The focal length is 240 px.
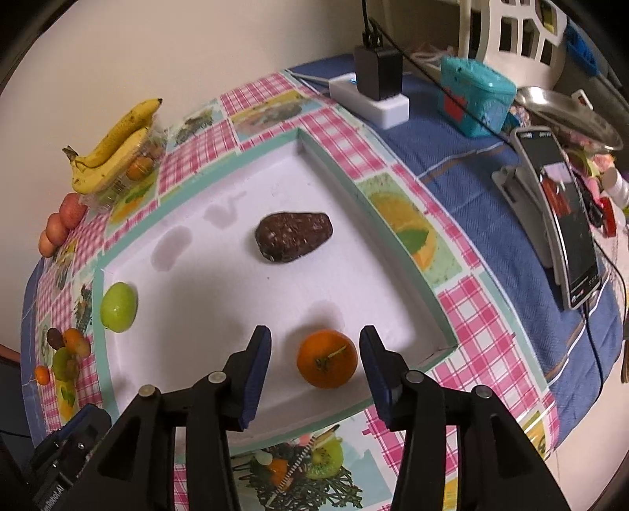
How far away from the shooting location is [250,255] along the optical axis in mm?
195

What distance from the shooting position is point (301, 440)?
0.136 m

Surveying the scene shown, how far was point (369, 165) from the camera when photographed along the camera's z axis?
21.3 cm

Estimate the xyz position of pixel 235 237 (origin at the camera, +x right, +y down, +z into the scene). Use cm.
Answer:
(-6.9, -2.9, 20.6)

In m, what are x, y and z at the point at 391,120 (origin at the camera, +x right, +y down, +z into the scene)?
(0.090, -0.172, 0.227)

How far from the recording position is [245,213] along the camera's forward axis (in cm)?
21.4

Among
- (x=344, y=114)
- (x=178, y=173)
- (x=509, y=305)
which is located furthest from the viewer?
(x=178, y=173)

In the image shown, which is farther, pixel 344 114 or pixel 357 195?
pixel 344 114

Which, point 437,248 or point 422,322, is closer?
point 422,322

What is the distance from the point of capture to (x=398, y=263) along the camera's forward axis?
6.14 inches

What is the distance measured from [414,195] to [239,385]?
0.196 m

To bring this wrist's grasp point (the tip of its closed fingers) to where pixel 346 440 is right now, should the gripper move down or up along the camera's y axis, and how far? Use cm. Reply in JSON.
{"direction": "down", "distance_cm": 7.6}

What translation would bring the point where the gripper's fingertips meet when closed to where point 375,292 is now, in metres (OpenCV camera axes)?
(0.042, -0.021, 0.035)

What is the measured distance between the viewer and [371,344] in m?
0.095

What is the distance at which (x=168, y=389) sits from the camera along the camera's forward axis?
16.4 cm

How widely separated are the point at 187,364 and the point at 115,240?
0.222m

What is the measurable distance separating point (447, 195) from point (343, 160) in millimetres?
105

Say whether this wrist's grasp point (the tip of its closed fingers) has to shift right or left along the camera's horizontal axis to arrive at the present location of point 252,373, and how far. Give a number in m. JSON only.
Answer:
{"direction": "left", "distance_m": 0.023}

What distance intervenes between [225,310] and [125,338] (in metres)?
0.135

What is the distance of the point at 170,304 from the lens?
194 mm

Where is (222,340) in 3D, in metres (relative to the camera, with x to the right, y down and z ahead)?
(-0.070, 0.054, 0.172)

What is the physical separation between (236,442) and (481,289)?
0.216m

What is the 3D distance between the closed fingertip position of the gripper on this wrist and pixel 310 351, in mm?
10

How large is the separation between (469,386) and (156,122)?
1.675ft

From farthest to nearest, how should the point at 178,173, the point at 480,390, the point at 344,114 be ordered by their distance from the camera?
the point at 178,173 > the point at 344,114 > the point at 480,390

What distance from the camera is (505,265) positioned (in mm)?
150

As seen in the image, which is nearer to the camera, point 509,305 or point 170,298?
point 509,305
